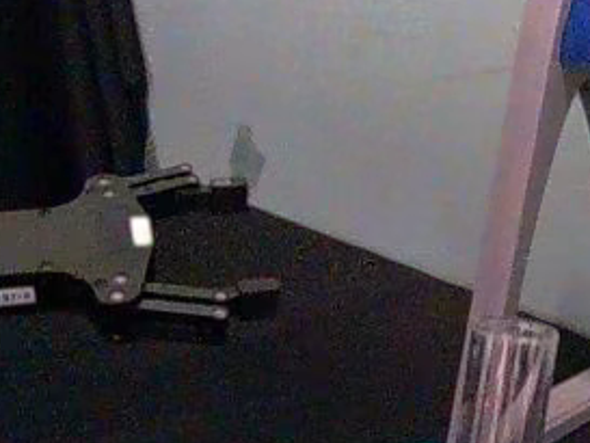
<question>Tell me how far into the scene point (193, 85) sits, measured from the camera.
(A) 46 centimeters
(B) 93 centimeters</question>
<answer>(B) 93 centimeters</answer>
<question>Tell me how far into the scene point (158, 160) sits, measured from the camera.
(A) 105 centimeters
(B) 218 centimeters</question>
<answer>(A) 105 centimeters</answer>
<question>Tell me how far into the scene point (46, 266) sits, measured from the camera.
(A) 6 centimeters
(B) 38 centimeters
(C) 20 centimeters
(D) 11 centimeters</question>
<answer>(B) 38 centimeters</answer>
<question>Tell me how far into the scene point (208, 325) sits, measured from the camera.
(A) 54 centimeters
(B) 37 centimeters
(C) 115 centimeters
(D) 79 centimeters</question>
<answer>(B) 37 centimeters</answer>
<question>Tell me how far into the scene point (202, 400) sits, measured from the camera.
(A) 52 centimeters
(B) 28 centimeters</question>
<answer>(A) 52 centimeters</answer>
